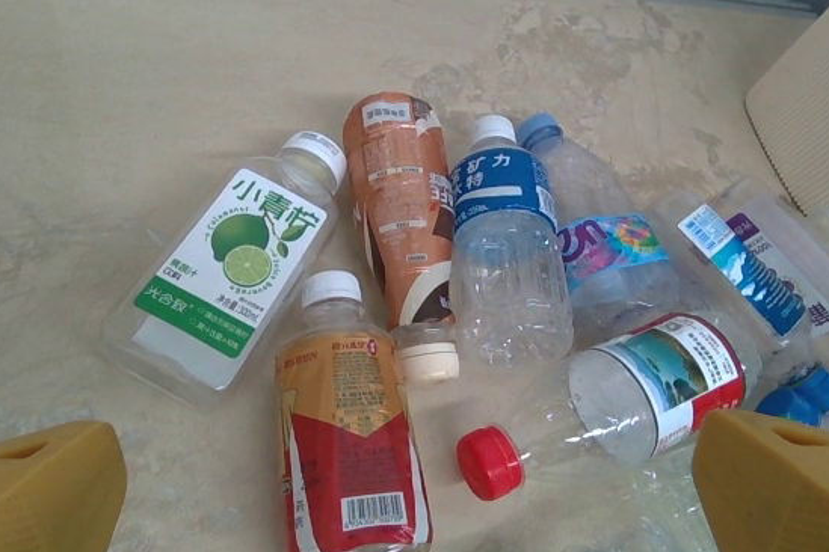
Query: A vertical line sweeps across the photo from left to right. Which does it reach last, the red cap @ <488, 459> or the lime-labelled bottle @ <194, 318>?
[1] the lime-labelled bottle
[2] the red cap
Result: [2]
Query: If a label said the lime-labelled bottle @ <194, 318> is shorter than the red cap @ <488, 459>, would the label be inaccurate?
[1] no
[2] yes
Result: [2]
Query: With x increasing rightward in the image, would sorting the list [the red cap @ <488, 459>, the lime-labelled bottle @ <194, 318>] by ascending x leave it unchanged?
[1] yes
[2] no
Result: [2]
